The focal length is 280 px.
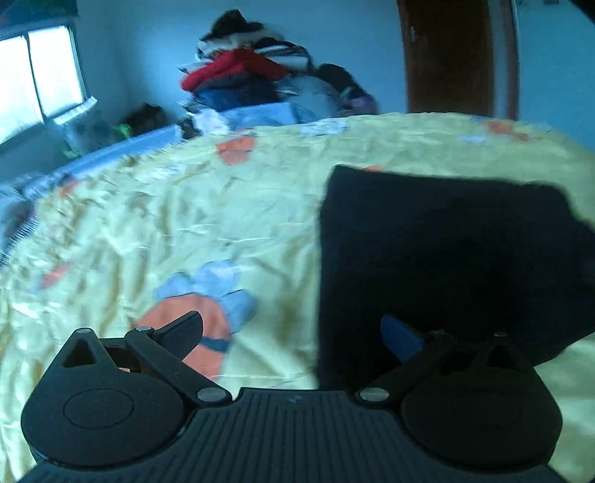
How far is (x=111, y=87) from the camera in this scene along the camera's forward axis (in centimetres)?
187.4

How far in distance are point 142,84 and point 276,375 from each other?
9.770 feet

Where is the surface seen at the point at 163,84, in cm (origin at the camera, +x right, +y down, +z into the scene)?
(-125.7, -158.0, 208.0)

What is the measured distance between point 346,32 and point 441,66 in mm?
845

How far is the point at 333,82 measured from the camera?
183.7 centimetres

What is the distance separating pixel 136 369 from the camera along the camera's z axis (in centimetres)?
8.2

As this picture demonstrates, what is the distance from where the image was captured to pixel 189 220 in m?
0.31

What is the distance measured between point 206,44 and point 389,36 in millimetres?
1461

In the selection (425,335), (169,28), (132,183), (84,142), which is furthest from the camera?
(169,28)

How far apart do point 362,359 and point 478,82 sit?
106.04 inches

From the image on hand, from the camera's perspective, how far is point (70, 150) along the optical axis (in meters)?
1.46

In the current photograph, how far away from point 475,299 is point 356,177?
161mm

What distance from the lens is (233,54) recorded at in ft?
4.35

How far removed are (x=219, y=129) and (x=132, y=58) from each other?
2.35m

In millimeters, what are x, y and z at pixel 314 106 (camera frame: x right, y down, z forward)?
(126, -937, 1641)

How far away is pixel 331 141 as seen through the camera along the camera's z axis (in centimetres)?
45.3

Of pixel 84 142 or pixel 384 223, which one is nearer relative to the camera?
pixel 384 223

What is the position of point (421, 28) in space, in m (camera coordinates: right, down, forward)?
(1.033, -1.806, 1.532)

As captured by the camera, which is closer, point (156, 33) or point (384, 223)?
point (384, 223)

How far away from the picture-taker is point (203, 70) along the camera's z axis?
1468 millimetres

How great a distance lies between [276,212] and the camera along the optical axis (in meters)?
0.29

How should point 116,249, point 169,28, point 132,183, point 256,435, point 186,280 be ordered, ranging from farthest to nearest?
point 169,28 > point 132,183 > point 116,249 > point 186,280 > point 256,435
